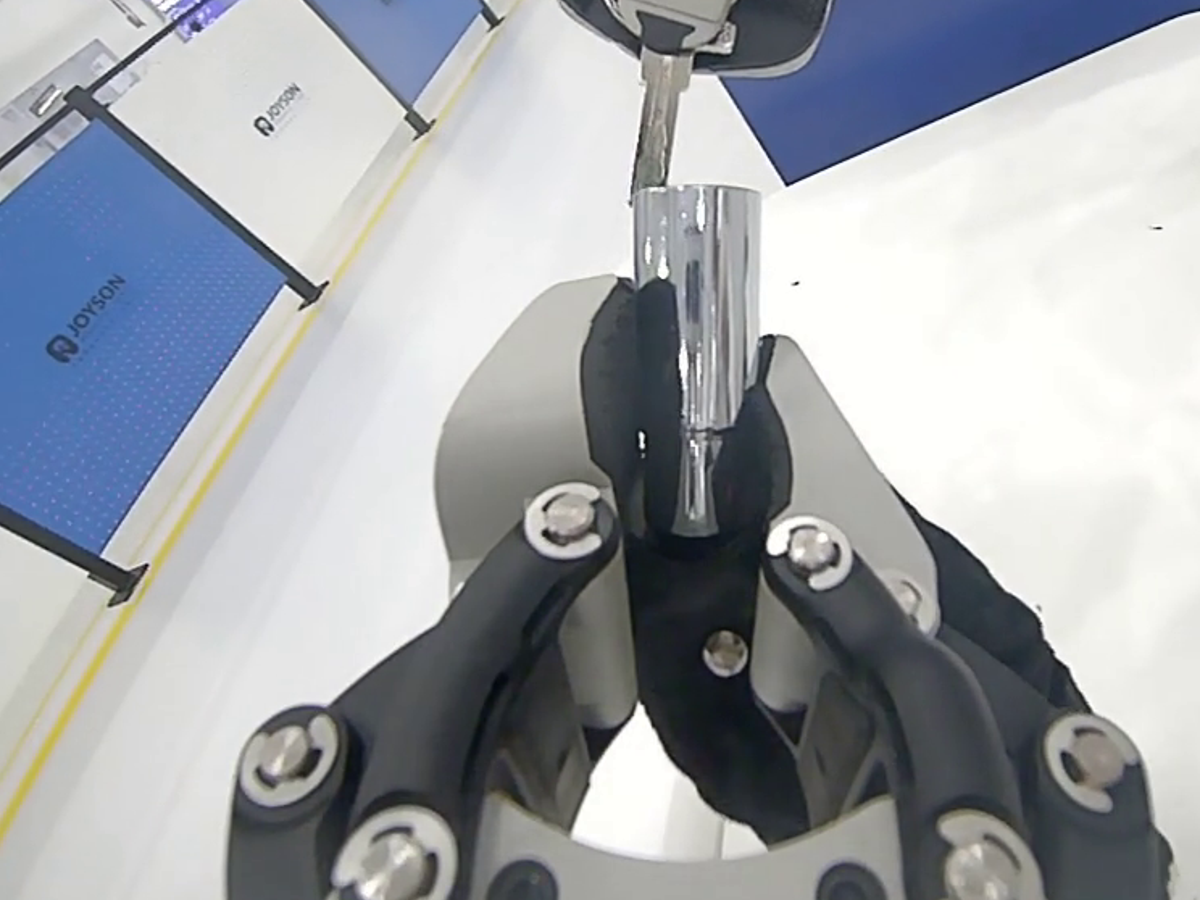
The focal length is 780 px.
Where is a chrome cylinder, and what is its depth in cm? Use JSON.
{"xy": [695, 234], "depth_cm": 11.6}
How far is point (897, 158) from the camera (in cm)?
65.2
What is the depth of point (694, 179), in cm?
218.5
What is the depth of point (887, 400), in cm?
48.6
